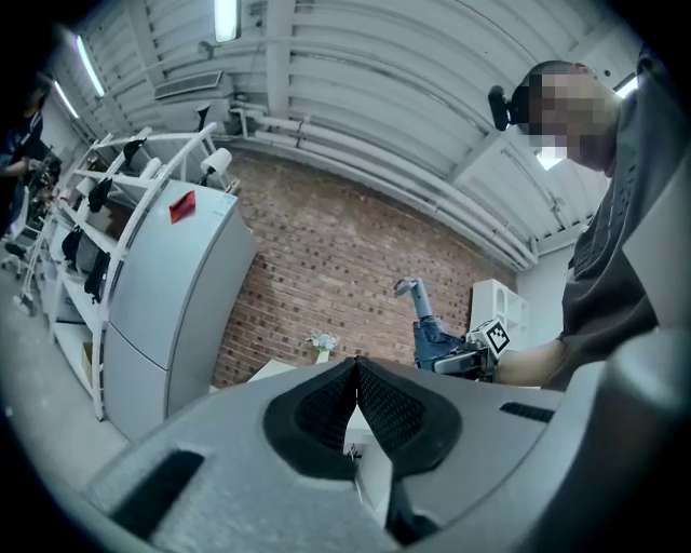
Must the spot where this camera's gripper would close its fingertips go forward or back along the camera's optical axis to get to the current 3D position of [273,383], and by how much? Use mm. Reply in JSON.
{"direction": "back", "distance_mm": 36}

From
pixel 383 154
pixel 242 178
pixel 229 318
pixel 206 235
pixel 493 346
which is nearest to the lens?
pixel 493 346

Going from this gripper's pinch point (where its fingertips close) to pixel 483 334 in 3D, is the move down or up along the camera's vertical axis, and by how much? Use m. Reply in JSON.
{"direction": "down", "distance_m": 0.066}

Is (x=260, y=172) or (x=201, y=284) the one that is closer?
(x=201, y=284)

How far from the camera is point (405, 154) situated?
1443mm

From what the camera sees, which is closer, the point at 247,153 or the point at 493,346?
the point at 493,346

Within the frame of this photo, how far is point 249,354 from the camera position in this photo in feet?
3.295

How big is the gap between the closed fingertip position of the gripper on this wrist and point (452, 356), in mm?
273

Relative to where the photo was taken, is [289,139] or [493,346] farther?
[289,139]

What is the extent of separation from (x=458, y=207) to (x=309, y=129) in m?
1.599

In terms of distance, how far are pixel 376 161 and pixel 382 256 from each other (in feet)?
2.905

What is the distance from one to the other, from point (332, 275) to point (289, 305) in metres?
0.391

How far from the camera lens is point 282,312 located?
44.48 inches

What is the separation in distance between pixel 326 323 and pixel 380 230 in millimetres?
955

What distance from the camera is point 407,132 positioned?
3.976ft

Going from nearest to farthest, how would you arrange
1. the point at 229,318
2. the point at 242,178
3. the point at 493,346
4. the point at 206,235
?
the point at 493,346
the point at 206,235
the point at 229,318
the point at 242,178

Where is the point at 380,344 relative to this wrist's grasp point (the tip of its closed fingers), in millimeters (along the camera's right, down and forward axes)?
(246, 491, 1134)

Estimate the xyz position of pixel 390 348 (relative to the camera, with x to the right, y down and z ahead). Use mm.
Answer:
(339, 590, 1254)

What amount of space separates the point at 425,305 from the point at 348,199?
1408 mm

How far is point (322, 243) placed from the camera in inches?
51.91

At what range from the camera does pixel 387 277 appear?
4.550ft

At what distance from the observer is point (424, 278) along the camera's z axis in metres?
1.478

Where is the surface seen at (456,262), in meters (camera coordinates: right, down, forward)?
(1.194, -0.151, 1.627)

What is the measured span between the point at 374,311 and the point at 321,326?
0.436 metres

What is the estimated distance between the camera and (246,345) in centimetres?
101.5

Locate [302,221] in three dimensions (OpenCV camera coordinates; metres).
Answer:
(-0.392, -0.465, 1.322)

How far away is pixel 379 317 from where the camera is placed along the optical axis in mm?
1293
